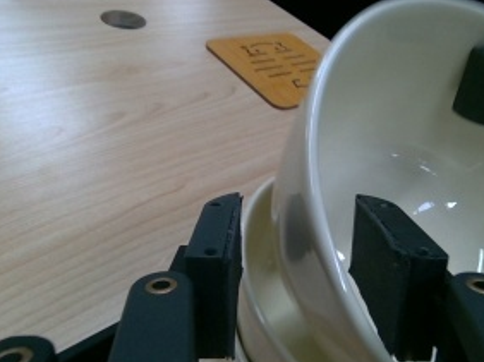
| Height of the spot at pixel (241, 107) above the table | 0 centimeters |
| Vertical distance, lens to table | 20 centimeters |
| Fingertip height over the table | 11 centimeters |
